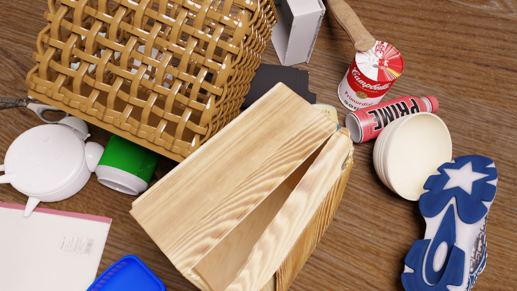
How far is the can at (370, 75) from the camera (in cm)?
70.0
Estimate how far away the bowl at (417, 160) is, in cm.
65.6
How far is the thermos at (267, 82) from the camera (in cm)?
69.6
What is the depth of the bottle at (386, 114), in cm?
70.5
